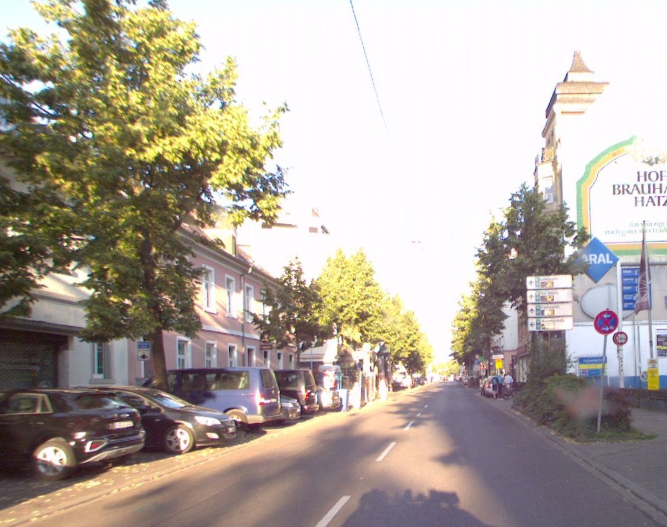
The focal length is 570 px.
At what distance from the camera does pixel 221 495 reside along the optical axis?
772 cm

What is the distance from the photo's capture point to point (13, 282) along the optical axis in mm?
13699

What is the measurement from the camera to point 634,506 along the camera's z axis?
5.55m

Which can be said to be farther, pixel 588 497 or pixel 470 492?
pixel 470 492

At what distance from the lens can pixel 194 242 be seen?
48.9 feet

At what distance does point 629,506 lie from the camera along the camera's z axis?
5572 mm

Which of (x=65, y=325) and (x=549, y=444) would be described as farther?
(x=65, y=325)

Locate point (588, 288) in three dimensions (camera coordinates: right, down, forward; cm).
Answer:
(1587, 133, 3332)

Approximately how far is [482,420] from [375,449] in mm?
7882

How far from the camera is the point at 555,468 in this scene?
26.9ft

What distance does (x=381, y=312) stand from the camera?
4193cm

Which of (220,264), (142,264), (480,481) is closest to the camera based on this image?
(480,481)

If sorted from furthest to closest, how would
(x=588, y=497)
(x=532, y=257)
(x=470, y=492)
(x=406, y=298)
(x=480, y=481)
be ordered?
(x=406, y=298) > (x=532, y=257) > (x=480, y=481) > (x=470, y=492) > (x=588, y=497)

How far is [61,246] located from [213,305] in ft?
56.9

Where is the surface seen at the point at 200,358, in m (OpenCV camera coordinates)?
(-6.32, 4.76, 29.72)

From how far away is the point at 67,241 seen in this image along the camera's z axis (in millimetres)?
15334

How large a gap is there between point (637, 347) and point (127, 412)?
30733 millimetres

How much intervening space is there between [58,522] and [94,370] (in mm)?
15891

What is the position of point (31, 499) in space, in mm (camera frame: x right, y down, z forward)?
(-4057, 3232, 8309)

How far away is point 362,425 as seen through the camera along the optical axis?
17917 mm

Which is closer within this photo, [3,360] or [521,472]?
[521,472]

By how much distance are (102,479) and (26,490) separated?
1194 millimetres

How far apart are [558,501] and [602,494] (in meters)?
0.83
